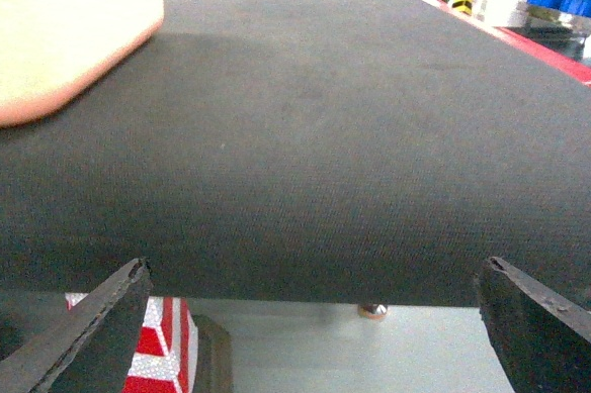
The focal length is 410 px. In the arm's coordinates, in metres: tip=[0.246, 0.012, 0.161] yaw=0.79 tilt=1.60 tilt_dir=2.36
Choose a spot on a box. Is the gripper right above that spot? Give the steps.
Box: pixel (48, 5)
Spot straight below the gripper: (303, 362)
Error right in the picture ≈ -0.139 m
Error up in the picture ≈ 0.165 m
Picture right, in the arm's axes = (cos(yaw), sin(yaw)) = (cos(0.79), sin(0.79)) = (0.704, 0.710)
Picture up, in the arm's axes = (-sin(yaw), cos(yaw)) = (-0.710, 0.704)
Move = error right × picture right + error up × picture up = -0.139 × (0.704, 0.710) + 0.165 × (-0.710, 0.704) = (-0.215, 0.017) m
Target = tip + move = (0.246, 0.012) + (-0.215, 0.017) = (0.031, 0.029) m
Distance to move = √((-0.215)² + 0.017²) = 0.216 m
Lined up (within 0.02 m)? 0.216 ≥ 0.02, so no
